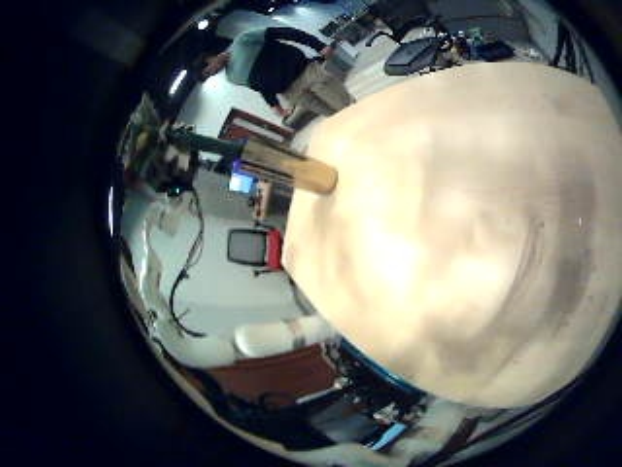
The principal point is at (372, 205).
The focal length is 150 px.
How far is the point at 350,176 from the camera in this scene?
41.2cm

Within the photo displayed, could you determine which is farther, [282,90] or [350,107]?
[282,90]

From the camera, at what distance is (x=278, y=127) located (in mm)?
3045

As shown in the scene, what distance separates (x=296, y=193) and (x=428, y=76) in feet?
2.314

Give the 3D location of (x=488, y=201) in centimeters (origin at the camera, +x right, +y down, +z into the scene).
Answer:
(18.0, -0.6, 19.0)

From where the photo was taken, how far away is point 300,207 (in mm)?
600

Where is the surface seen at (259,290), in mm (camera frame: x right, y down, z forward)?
(-1601, 1199, 1519)

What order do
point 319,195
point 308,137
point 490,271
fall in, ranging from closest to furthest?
point 490,271 < point 319,195 < point 308,137

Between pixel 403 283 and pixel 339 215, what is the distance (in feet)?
0.827

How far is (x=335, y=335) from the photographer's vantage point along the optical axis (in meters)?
0.370

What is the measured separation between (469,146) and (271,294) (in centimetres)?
255.9

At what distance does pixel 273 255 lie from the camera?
141.1cm

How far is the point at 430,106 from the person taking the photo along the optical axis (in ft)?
0.945

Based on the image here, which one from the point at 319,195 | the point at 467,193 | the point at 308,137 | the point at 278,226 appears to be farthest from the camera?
the point at 308,137

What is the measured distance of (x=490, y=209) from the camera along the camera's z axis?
0.186 metres

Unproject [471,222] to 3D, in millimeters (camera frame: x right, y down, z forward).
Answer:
(154, 27, 202)

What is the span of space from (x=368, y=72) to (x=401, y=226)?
271.5cm

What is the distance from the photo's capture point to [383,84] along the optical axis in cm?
152.0

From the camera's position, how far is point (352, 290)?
0.322 m

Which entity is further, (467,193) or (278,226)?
(278,226)

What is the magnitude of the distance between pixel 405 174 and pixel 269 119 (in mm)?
4222

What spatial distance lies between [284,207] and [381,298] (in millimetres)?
2434

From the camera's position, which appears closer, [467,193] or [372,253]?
[467,193]
